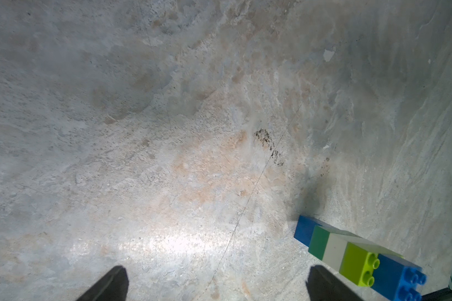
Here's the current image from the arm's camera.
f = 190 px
How far ahead of the fingertips, along the approach axis, is the green block at [361, 261]? Reply in plain English. 0.055 metres from the fingertips.
Am I to the right of the green block at [361, 261], meaning I should slide left? no
